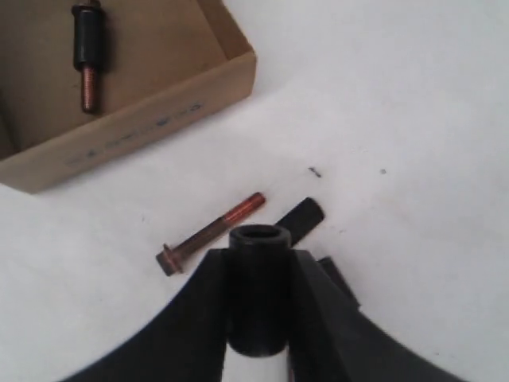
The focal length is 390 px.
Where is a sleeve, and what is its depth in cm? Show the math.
Pixel: (258, 318)
Edge pixels: (257, 224), (257, 356)
Apparent span = 356 - 224 = 132 px
Physical span ≈ 3.6 cm
Depth = focal length * physical span / apparent span = 390 * 3.6 / 132 = 10.6 cm
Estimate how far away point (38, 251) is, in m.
0.24
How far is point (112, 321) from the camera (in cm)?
23.2
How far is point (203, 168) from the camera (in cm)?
27.2
